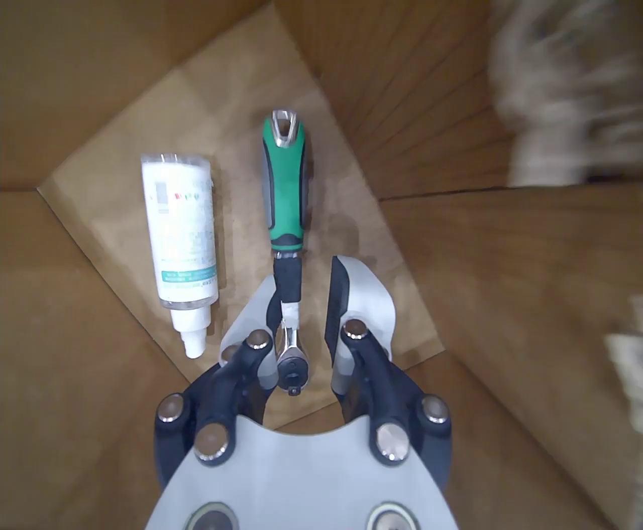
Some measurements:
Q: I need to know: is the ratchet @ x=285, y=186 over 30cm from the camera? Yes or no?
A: no
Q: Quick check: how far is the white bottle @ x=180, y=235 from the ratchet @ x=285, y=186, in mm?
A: 70mm
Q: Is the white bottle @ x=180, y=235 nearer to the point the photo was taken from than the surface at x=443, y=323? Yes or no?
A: yes
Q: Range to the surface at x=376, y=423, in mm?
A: 60mm
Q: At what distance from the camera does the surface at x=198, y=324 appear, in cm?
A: 16.8cm
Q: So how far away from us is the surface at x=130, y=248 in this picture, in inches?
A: 7.2in
